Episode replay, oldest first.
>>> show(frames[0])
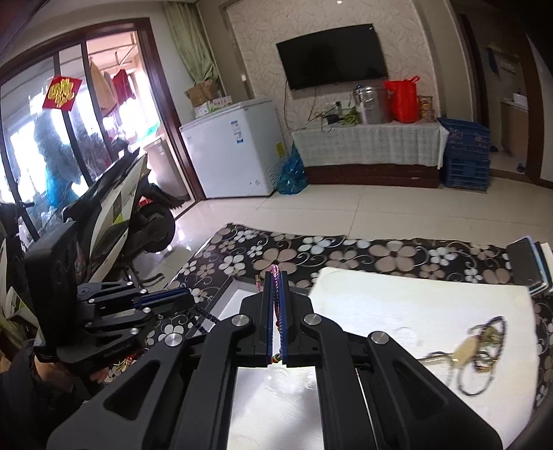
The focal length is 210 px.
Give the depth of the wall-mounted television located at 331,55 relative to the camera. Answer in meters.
About 1.30 m.
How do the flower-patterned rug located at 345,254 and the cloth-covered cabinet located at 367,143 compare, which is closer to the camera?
The flower-patterned rug.
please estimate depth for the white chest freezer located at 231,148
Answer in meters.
About 1.68 m.
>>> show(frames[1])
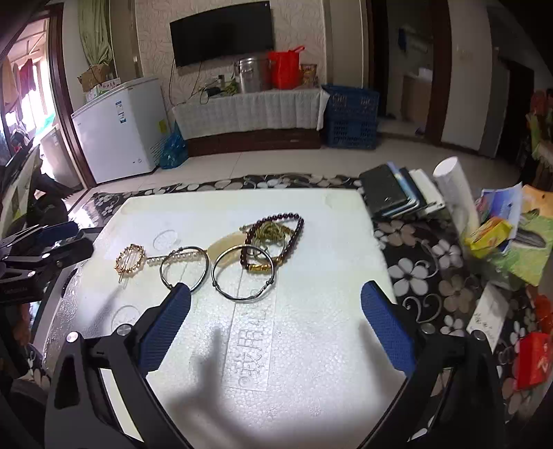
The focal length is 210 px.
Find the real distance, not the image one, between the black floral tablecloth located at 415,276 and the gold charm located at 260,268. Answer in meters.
About 0.23 m.
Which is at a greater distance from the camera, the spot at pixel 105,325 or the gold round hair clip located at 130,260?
The gold round hair clip located at 130,260.
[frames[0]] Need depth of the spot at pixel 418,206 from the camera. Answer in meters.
About 1.16 m.
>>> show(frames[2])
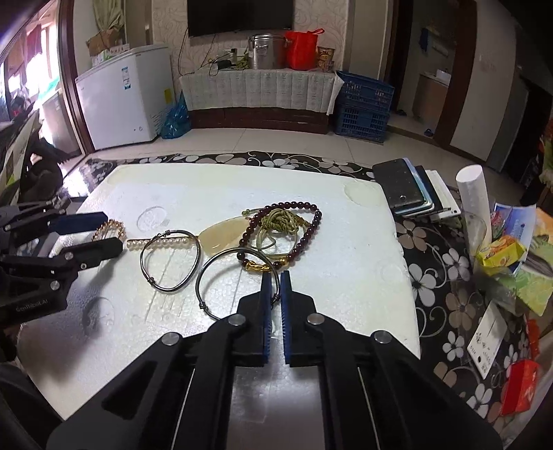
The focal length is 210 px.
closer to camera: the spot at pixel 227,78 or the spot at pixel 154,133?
The spot at pixel 227,78.
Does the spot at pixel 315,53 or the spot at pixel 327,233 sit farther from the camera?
The spot at pixel 315,53.
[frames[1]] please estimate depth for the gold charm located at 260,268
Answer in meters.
About 0.17 m.
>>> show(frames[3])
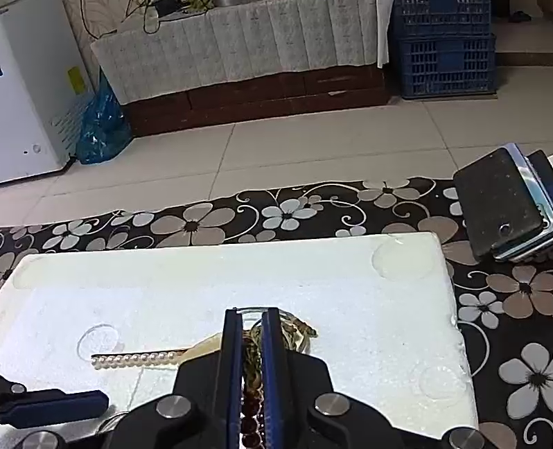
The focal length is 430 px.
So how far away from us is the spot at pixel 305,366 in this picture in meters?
About 0.10 m.
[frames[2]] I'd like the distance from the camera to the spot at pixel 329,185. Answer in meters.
About 0.20 m.
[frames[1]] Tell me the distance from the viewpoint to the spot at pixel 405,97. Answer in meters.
About 2.19 m.
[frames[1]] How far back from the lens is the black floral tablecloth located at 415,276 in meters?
About 0.25 m.
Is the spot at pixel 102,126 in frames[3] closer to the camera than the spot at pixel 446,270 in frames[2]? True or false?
False.
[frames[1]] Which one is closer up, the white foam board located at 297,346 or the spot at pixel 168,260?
The white foam board located at 297,346.
